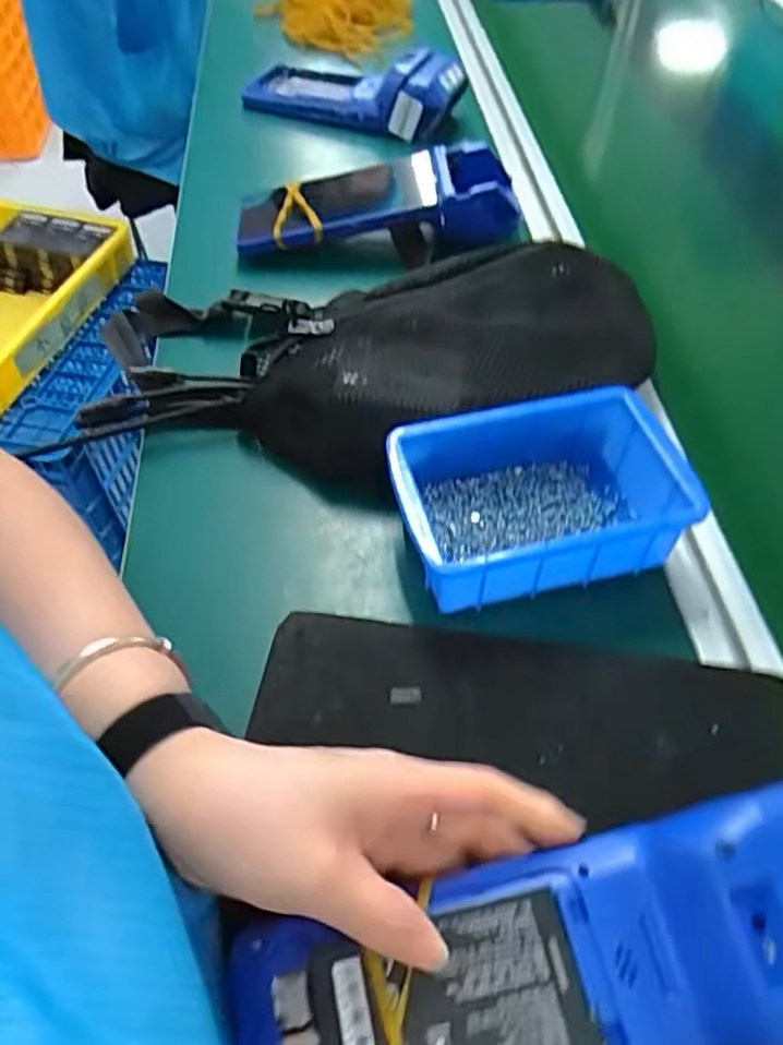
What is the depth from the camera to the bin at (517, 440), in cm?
39.6
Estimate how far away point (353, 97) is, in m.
0.702
